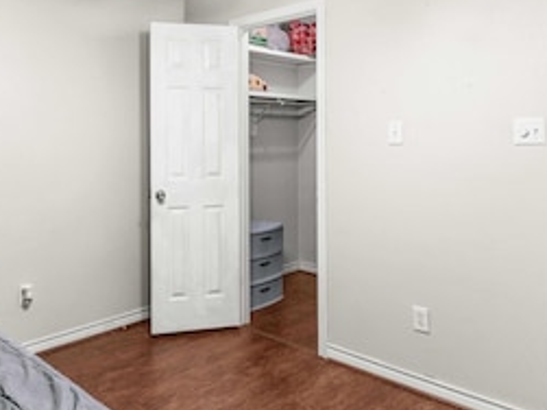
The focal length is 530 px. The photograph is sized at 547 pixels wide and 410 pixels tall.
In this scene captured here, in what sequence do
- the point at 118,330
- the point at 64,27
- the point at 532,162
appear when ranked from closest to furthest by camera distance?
the point at 532,162 < the point at 64,27 < the point at 118,330

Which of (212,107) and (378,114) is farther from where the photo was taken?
(212,107)

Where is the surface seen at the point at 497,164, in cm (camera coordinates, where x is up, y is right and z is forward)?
(21, 96, 257)

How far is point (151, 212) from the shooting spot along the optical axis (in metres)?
3.37

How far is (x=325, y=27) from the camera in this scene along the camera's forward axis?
2.98 m

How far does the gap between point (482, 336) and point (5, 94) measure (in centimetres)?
270

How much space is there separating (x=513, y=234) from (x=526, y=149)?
377 mm

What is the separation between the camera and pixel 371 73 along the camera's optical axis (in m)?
2.86

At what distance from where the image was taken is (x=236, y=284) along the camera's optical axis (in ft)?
12.0

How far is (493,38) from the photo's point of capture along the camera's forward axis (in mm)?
2502

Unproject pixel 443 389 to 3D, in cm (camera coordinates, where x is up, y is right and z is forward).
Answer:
(-83, 75, 286)

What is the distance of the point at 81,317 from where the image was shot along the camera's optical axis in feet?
10.7

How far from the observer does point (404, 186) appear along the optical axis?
112 inches

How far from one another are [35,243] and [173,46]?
1.50m

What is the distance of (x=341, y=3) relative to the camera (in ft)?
9.55

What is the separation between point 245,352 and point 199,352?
0.88 feet

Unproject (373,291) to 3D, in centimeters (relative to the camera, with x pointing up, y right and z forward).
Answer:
(-42, 48, 303)

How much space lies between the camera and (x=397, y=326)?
9.76ft

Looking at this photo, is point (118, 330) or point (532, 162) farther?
point (118, 330)

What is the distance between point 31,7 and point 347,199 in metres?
2.13

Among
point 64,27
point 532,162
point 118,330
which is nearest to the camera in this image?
point 532,162

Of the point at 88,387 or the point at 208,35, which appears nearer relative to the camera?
the point at 88,387

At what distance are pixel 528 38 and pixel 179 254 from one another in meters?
2.23
